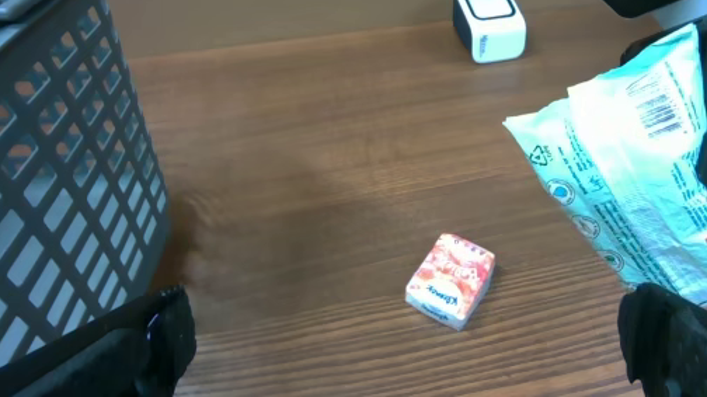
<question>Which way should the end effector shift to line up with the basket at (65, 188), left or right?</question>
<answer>left</answer>
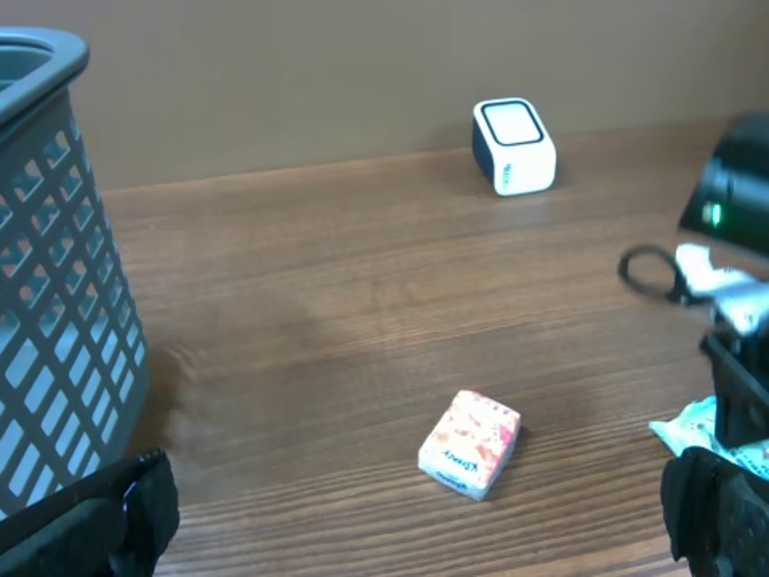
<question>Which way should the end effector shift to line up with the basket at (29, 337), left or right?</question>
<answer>left</answer>
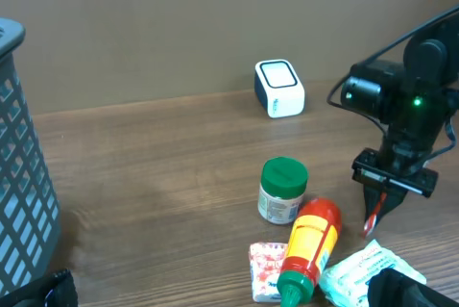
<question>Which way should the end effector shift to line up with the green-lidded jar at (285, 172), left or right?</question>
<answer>right</answer>
